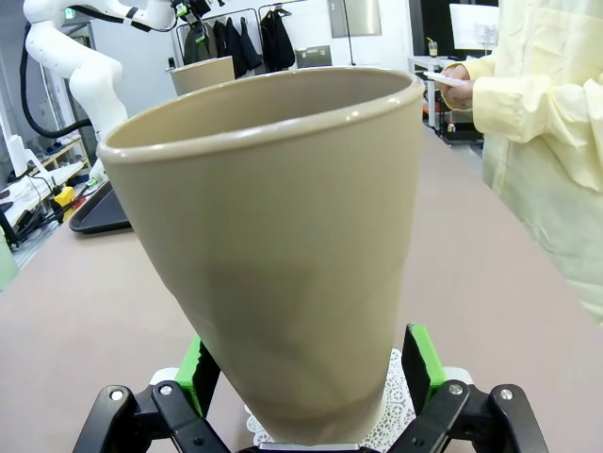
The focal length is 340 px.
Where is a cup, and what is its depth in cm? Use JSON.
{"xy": [284, 245], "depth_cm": 6.1}
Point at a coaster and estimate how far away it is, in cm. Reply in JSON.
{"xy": [390, 416], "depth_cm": 16.0}
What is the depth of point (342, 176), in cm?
5.7
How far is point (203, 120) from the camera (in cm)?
11.1
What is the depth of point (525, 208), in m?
0.46
